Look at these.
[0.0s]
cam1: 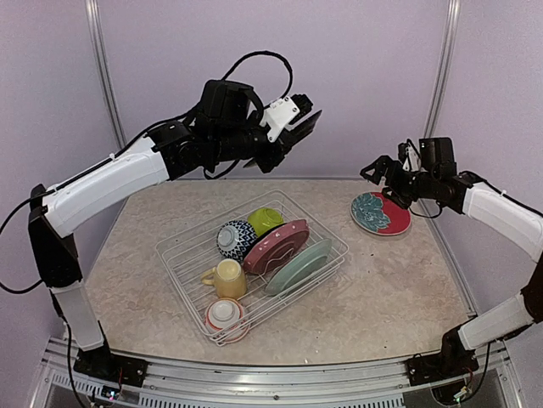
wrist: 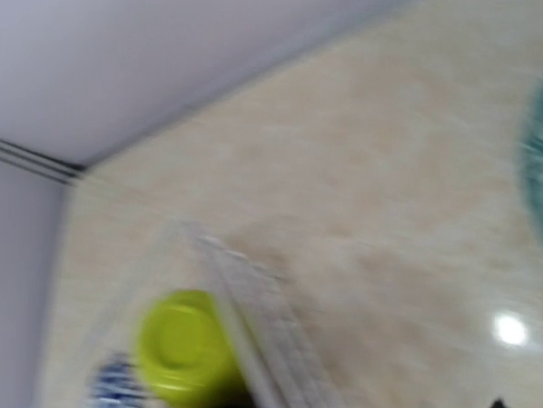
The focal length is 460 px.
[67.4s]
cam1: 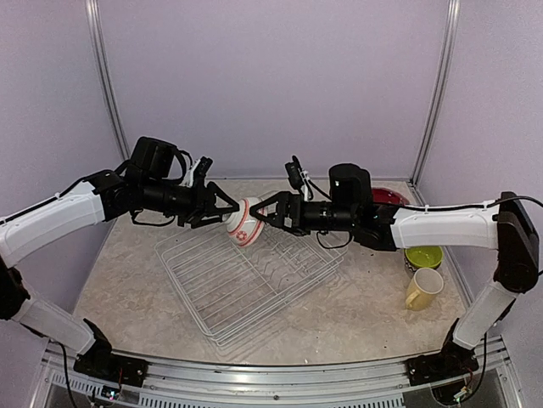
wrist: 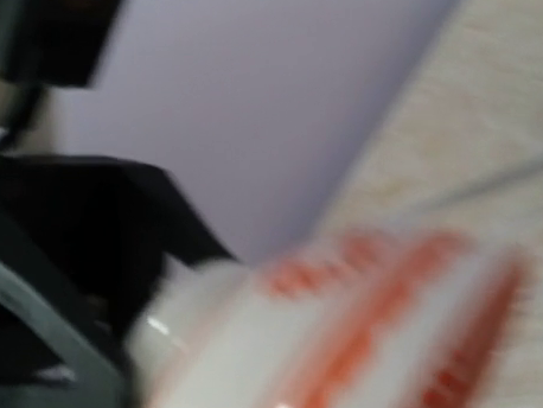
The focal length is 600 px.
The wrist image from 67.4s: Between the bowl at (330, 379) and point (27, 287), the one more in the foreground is the bowl at (330, 379).
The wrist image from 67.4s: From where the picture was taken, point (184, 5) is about 610 millimetres away.
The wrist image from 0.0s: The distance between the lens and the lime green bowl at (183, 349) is 358 millimetres.
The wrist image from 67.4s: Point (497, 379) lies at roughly 365 millimetres from the camera.
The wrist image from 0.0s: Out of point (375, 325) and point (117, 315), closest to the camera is point (375, 325).
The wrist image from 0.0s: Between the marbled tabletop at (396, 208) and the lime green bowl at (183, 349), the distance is 206 millimetres.
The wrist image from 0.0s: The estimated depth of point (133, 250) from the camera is 639 millimetres.
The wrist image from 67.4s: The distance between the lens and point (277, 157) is 680 millimetres.
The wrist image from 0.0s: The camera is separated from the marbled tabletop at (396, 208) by 371 millimetres.
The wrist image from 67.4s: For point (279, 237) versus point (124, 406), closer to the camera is point (124, 406).
